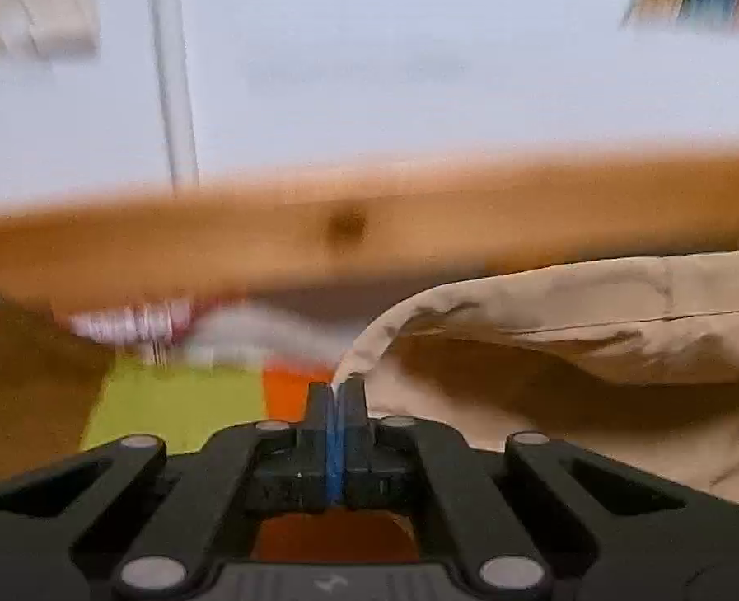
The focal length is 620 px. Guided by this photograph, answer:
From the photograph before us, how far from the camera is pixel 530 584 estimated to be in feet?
0.199

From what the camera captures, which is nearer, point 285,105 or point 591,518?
point 591,518

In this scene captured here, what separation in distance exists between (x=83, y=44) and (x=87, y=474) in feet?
1.140

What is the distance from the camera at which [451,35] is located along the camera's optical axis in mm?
372

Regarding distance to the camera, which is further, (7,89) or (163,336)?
(7,89)

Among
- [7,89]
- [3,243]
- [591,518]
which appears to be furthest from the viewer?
[7,89]

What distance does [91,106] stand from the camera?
1.168 ft

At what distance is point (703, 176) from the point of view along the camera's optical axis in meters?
0.360

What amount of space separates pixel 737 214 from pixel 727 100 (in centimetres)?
11.5

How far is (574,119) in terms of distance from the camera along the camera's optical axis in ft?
1.321

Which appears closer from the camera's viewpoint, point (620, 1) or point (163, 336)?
point (163, 336)

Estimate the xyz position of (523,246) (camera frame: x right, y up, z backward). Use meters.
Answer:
(0.094, 0.032, -0.365)

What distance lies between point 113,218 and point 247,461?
26.4 cm

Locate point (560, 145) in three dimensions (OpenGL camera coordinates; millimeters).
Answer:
(135, 107, -407)

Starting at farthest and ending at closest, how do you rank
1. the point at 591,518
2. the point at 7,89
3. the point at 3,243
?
1. the point at 7,89
2. the point at 3,243
3. the point at 591,518

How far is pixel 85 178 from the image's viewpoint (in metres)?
0.373

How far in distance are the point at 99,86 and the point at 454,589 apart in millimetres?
383

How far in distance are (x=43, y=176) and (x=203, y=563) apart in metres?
0.382

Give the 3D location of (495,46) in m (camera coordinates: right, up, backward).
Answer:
(0.086, 0.167, -0.377)

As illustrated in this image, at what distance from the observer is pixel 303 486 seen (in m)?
0.101

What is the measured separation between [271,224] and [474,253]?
12.1 cm

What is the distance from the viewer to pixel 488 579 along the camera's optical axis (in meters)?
0.061

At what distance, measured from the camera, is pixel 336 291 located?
1.166 feet
